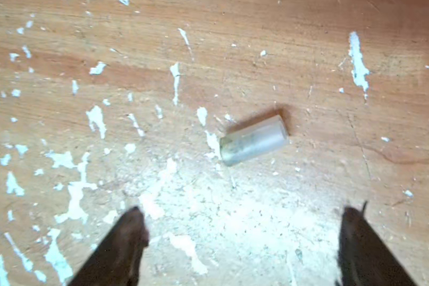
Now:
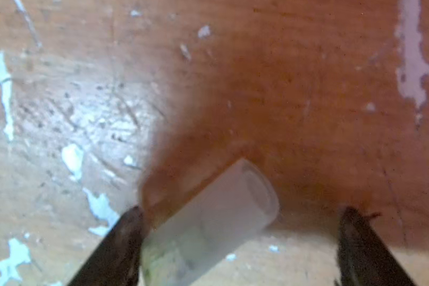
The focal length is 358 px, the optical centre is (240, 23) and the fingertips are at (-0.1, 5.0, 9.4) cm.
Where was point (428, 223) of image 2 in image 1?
[379, 157]
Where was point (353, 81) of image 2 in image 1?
[331, 76]
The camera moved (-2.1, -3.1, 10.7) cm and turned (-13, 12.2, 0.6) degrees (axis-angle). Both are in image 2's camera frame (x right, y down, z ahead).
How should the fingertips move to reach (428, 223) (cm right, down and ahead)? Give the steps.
Same point in image 1: (379, 157)
Lens distortion: small
Corrected for the turn = (379, 157) rotated by (13, -12.2, -0.6) degrees = (292, 64)
Shift in y = 64 - 223 = -159 px
Pixels from centre = 64 - 23 = 41 px
Depth = (focal length * move down - pixels from centre * move ahead) / shift = (358 * (-3.1) - 41 * 10.7) / (-159) = (-1109.8 - 438.7) / (-159) = -1548.5 / (-159) = 9.7 cm
Right of the camera ≈ 5.2 cm
Down from the camera ≈ 5.1 cm
Offset = (right, down, depth) - fingertips = (5.2, 5.1, 9.7) - (-0.1, 5.0, 9.4) = (5.3, 0.1, 0.3) cm
Would the fingertips close on that exact spot? no
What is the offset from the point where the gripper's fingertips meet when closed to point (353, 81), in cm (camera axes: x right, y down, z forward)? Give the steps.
Same point in image 1: (331, 76)
Lens distortion: small
Corrected for the turn = (331, 76) rotated by (13, -12.2, -0.6) degrees = (252, -7)
Shift in x = 252 - 353 = -101 px
Pixels from centre = 252 - 240 = 12 px
Depth = (focal length * move right - pixels from centre * move ahead) / shift = (358 * (-2.1) - 12 * 10.7) / (-101) = (-751.8 - 128.4) / (-101) = -880.2 / (-101) = 8.7 cm
Right of the camera = (x - centre x) * depth / focal length = (353 - 240) * 8.7 / 358 = 2.7 cm
Down from the camera = (y - centre y) * depth / focal length = (81 - 23) * 8.7 / 358 = 1.4 cm
Offset = (right, down, depth) - fingertips = (2.7, 1.4, 8.7) - (-0.1, 5.0, 9.4) = (2.8, -3.6, -0.7) cm
Would the fingertips close on that exact spot? no
